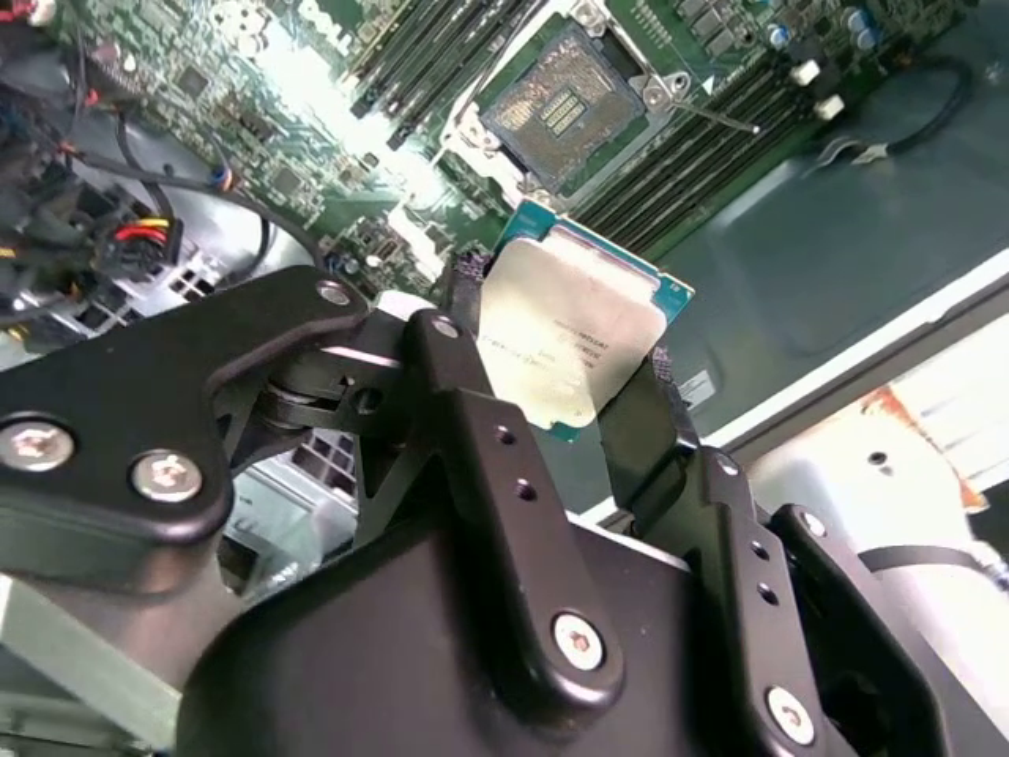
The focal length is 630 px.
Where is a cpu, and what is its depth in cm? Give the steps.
Pixel: (577, 322)
Opposite edges: (483, 282), (635, 368)
Size in the image = √((635 − 483)² + (368 − 282)²) = 175 px
True size ≈ 4.3 cm
Depth = focal length × true size ÷ size in the image = 630 × 4.3 ÷ 175 = 15.5 cm
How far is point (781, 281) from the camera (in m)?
0.250
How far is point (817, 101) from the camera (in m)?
0.273
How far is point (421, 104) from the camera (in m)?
0.289
